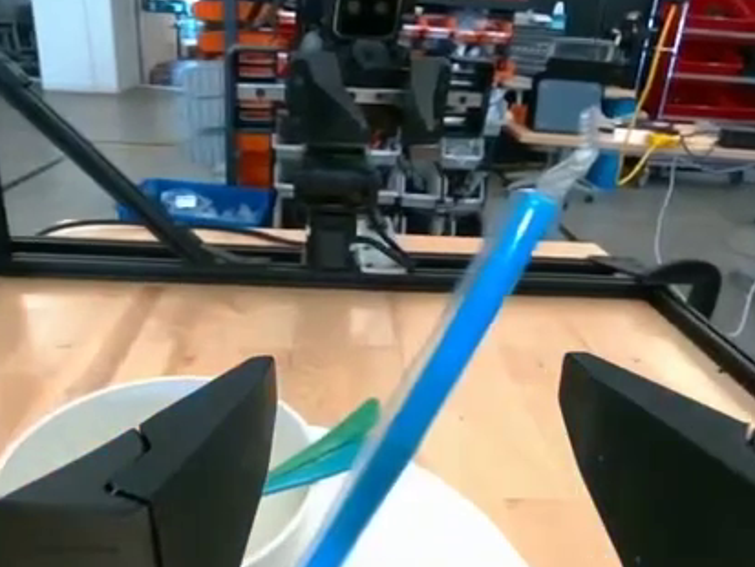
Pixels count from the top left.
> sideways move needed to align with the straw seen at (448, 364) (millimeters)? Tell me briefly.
About 5 mm right.
